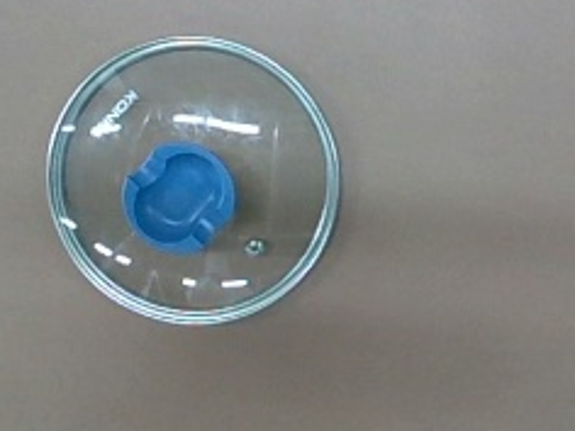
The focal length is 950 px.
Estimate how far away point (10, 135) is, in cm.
55.7
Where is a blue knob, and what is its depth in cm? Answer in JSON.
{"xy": [181, 196], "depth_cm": 51.2}
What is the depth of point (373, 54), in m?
0.547
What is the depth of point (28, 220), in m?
0.563
